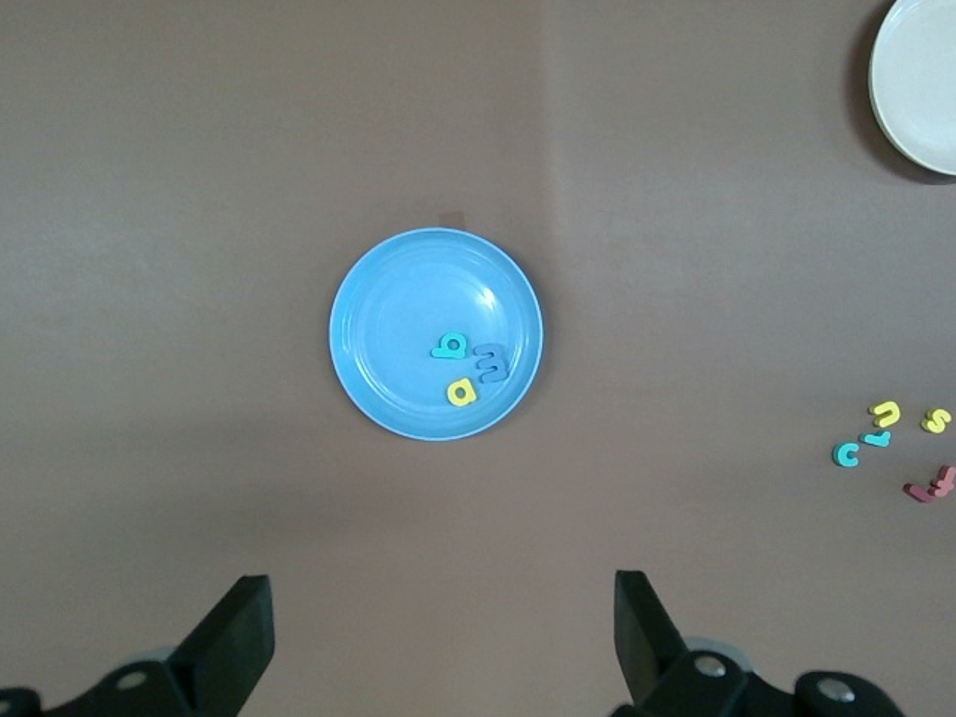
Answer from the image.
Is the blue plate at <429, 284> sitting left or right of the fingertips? left
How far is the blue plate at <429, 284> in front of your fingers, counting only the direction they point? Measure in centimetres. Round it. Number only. 40
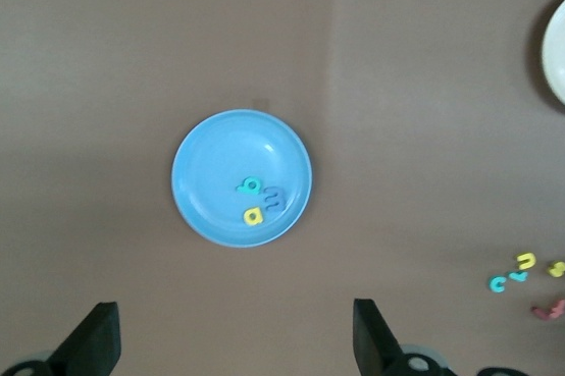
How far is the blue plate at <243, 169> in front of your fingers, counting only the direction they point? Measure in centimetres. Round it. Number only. 42
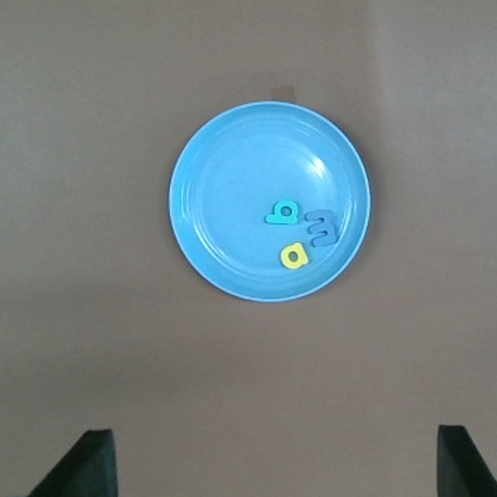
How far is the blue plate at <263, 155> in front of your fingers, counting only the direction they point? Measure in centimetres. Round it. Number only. 40
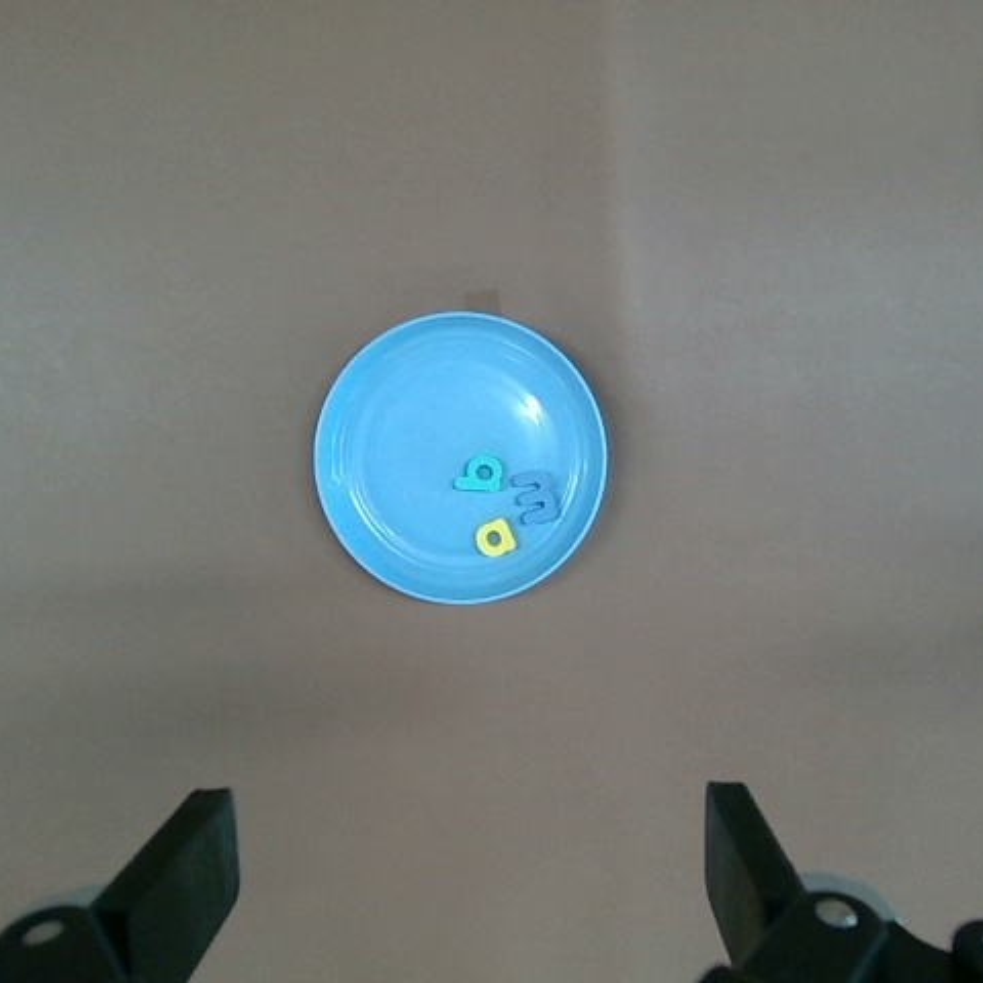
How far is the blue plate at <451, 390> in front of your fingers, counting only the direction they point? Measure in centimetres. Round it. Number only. 40
